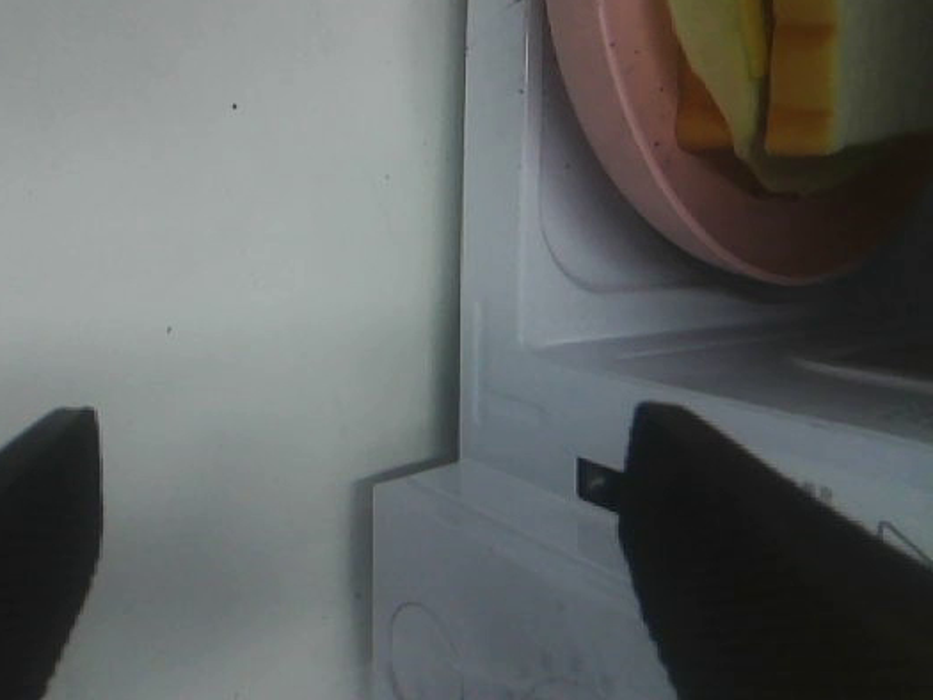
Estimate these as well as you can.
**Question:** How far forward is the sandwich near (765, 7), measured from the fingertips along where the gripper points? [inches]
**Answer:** 7.4 inches

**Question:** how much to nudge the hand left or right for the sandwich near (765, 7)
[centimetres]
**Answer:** Right 13.2 centimetres

